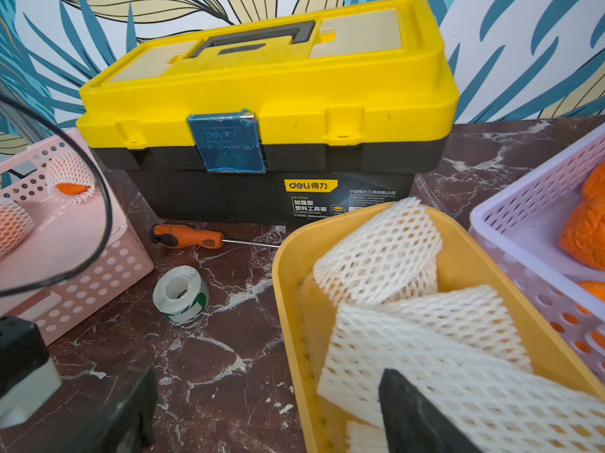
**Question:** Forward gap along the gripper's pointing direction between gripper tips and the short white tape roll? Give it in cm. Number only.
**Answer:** 17.4

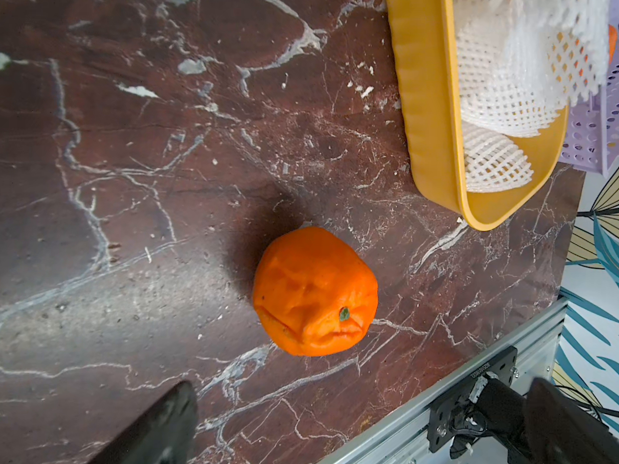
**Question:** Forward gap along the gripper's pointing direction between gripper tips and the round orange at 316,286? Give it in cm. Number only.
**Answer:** 8.5

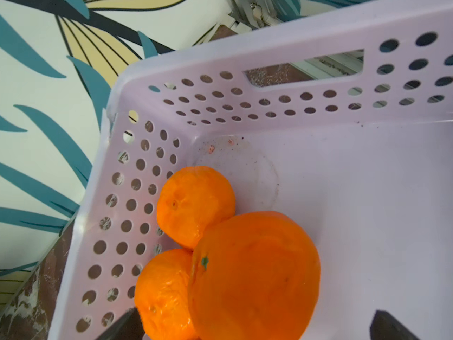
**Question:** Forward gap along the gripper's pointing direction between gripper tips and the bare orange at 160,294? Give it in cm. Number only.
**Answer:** 5.0

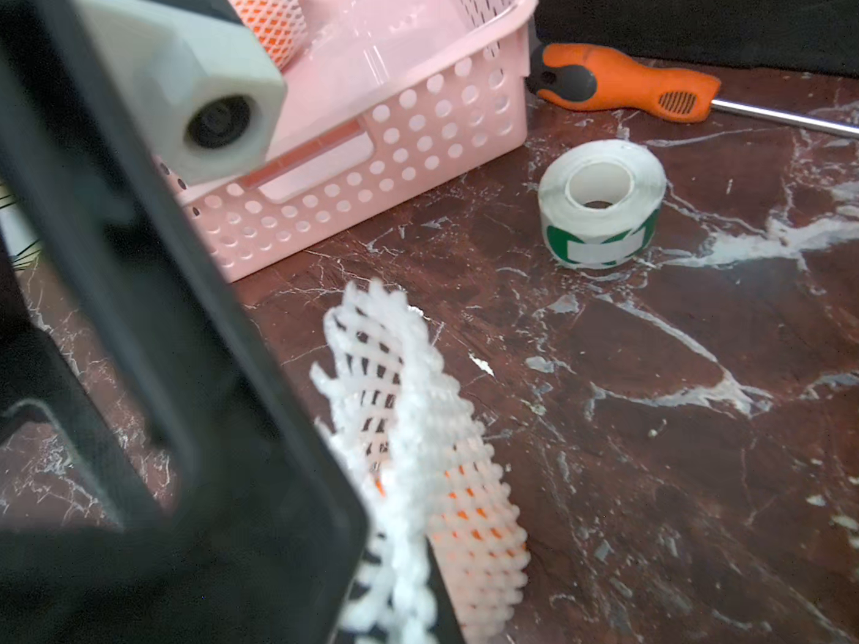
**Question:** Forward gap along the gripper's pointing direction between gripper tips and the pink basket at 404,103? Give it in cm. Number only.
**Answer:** 16.2

